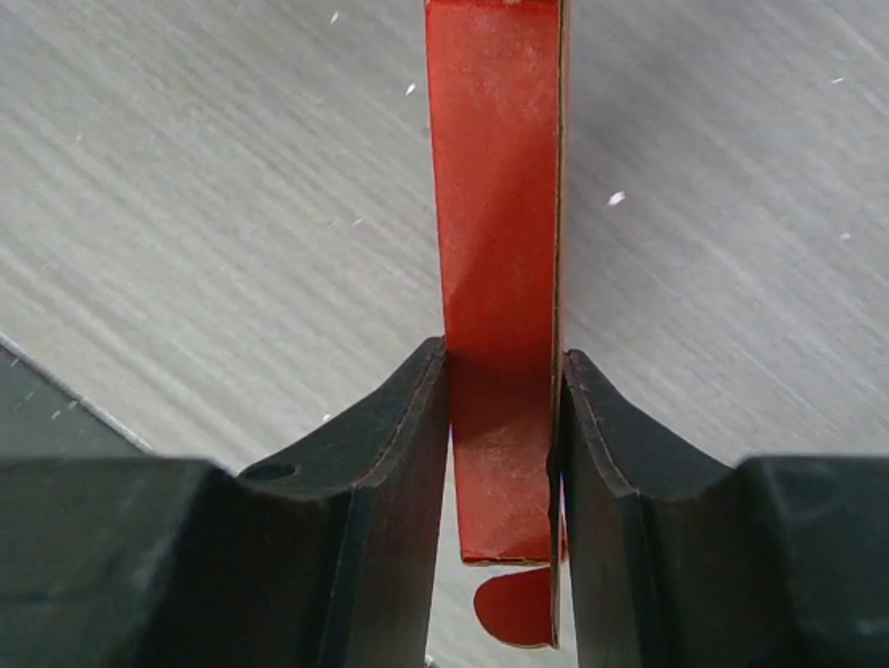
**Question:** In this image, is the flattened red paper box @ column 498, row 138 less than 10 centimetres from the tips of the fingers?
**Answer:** Yep

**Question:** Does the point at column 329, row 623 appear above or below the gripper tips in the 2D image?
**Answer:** Below

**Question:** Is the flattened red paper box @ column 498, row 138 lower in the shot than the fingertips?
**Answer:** Nope

